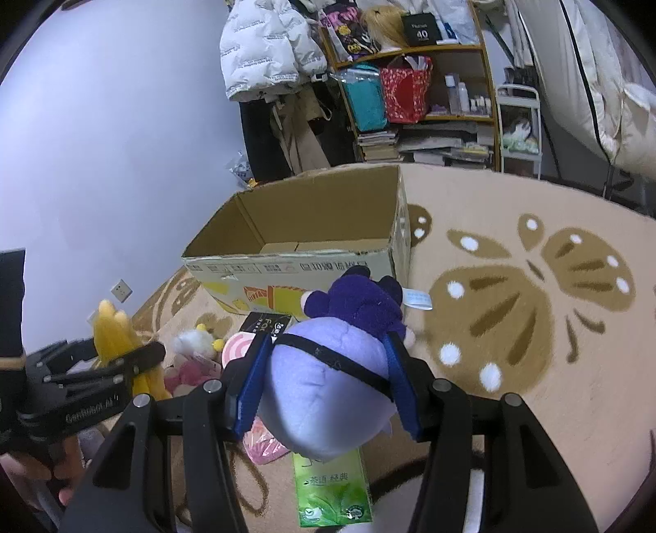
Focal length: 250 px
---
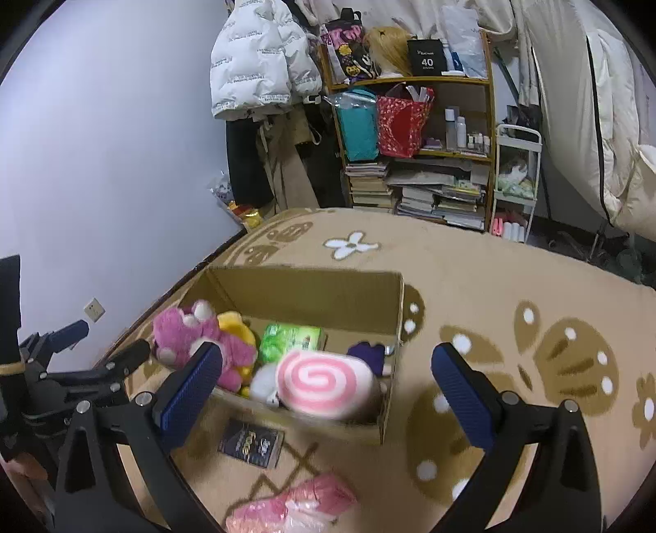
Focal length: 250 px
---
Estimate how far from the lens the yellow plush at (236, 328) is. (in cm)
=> ~30.0 centimeters
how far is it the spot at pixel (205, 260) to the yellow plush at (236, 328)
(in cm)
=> ~113.8 centimeters
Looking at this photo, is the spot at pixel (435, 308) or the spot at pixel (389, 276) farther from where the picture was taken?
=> the spot at pixel (435, 308)
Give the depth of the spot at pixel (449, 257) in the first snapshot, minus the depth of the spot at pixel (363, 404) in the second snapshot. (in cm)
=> 13.1 centimeters
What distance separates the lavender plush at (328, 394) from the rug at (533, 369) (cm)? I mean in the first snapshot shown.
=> ~20.6 centimeters
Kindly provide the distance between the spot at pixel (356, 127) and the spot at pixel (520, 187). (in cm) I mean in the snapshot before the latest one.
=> ~92.1 centimeters
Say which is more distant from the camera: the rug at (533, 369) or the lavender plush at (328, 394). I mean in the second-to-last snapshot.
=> the rug
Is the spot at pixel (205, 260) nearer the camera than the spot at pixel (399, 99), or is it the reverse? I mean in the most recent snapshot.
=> the spot at pixel (399, 99)
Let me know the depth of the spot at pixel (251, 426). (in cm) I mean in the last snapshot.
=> ~22.8 centimeters
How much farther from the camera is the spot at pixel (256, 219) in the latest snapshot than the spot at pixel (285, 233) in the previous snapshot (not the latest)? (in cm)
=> 85.4 centimeters
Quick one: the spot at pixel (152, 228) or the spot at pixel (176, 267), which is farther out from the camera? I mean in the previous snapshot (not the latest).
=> the spot at pixel (176, 267)
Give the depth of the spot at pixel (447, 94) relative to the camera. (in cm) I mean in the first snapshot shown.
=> ~82.8 centimeters
